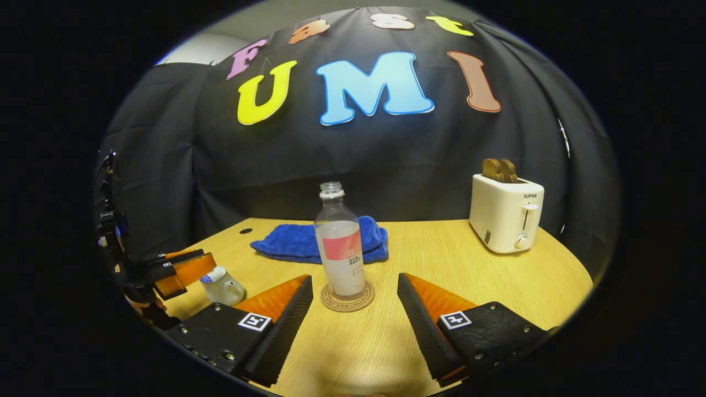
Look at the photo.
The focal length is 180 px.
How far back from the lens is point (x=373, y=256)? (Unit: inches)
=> It's roughly 12.8in from the lens.
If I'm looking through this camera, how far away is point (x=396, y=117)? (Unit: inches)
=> The depth is 17.8in.
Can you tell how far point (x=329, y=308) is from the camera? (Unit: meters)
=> That's 0.213m.
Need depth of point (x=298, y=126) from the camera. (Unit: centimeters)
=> Around 55.1cm.
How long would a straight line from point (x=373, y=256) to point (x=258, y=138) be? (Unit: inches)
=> 26.2in or so.
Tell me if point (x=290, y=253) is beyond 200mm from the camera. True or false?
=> true
